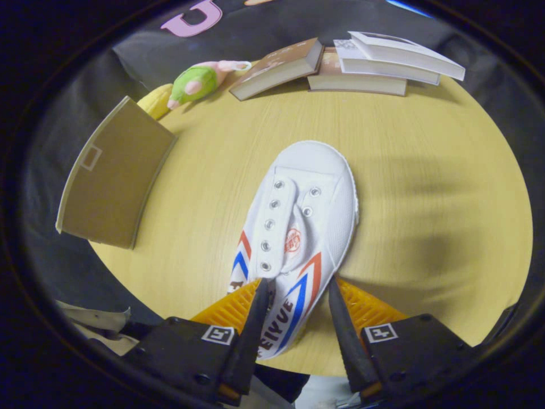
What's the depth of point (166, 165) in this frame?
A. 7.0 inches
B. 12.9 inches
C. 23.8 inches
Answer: B
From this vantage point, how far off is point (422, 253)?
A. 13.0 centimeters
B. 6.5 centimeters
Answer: A
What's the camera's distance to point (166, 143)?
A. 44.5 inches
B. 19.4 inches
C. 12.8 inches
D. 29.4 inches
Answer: C
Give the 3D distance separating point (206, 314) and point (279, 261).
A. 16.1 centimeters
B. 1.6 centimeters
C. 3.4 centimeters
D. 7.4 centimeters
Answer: D
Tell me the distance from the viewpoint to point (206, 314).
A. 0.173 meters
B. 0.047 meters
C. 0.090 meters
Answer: C
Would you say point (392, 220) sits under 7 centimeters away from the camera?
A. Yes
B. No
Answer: B
